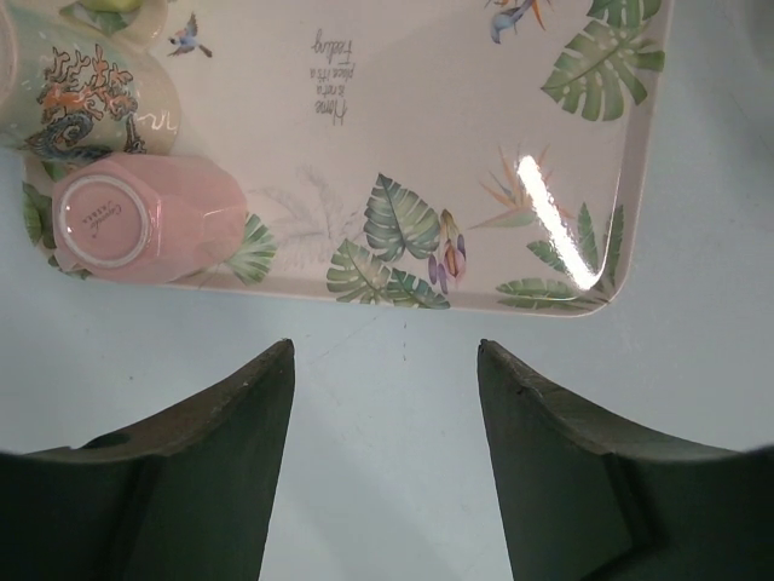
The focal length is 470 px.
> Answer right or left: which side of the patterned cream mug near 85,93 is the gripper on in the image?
right
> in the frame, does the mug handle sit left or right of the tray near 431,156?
left
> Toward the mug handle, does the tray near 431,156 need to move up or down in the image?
up
